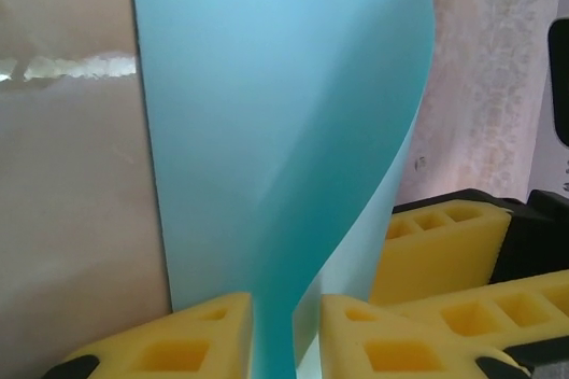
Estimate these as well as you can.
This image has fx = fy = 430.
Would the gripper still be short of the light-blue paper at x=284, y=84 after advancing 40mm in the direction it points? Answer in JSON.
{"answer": false}
